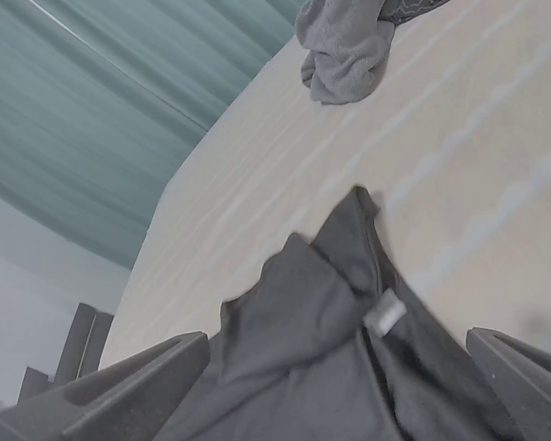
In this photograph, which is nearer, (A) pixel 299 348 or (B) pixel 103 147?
(A) pixel 299 348

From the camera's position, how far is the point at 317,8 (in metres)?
0.342

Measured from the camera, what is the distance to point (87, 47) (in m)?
1.323

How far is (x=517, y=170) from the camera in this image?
136 mm

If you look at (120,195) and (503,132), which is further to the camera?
(120,195)

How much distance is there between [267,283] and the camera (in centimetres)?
29.4

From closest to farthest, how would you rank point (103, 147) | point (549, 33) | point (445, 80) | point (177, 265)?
1. point (549, 33)
2. point (445, 80)
3. point (177, 265)
4. point (103, 147)

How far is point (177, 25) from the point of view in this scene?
1.285 metres

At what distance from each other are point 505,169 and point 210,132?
135.5cm

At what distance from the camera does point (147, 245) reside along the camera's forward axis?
1143 mm

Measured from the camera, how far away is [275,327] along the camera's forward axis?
253 mm

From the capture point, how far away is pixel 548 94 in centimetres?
12.9

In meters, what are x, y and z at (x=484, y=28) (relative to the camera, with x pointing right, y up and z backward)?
(0.212, 0.201, -0.204)

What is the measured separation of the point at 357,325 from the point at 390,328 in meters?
0.026

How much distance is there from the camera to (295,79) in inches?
25.03

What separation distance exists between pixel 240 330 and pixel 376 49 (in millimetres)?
387

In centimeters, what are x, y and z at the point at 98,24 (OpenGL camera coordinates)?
(-101.4, 101.4, -123.8)

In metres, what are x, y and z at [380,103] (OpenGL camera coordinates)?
(0.119, 0.135, -0.294)

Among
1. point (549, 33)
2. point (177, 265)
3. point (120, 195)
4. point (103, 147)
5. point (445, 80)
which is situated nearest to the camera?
point (549, 33)

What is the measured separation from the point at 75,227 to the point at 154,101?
56.83 inches

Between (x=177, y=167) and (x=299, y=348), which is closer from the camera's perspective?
(x=299, y=348)

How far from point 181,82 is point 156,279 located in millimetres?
1222

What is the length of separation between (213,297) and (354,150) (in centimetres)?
27.3
